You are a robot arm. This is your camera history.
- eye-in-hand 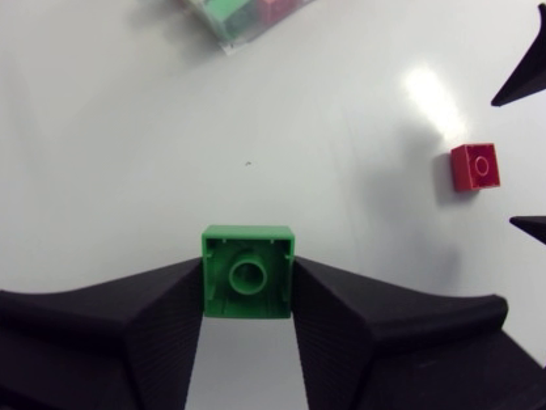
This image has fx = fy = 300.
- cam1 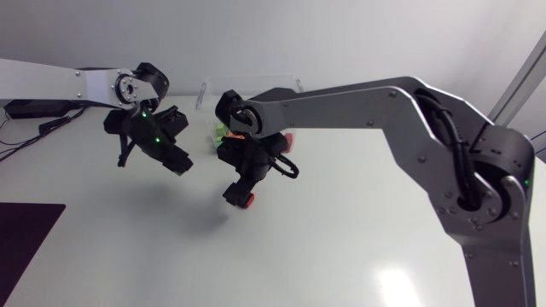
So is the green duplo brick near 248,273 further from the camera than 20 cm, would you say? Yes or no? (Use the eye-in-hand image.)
No.
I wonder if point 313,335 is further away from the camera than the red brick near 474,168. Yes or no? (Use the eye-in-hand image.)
No.
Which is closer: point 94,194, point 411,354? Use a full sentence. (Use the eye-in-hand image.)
Of point 94,194 and point 411,354, the lower depth value goes to point 411,354.
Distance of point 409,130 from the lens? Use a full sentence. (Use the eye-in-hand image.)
The distance between the lens and point 409,130 is 19.2 cm.
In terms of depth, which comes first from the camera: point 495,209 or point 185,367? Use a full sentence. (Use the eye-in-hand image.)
Between point 495,209 and point 185,367, the one more in the foreground is point 185,367.
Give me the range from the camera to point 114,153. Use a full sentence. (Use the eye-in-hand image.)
In camera coordinates, point 114,153 has a depth of 19.4 cm.
